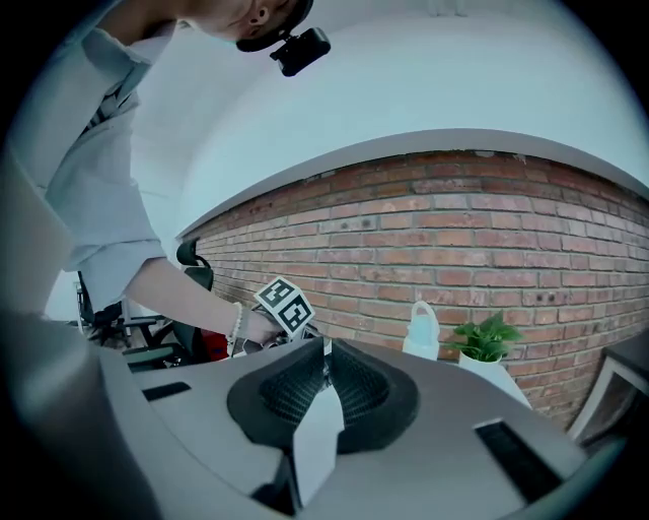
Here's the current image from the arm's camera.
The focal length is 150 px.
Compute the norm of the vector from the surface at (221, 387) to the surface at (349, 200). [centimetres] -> Around 64 centimetres, point to point.
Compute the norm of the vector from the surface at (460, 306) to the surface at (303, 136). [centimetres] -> Around 87 centimetres, point to point.
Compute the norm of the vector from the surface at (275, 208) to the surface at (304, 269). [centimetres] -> Around 42 centimetres, point to point.
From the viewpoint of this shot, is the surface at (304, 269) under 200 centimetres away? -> yes
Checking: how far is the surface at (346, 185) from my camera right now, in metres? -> The surface at (346, 185) sits about 0.61 metres away.
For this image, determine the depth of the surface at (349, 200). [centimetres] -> It's about 60 centimetres away.
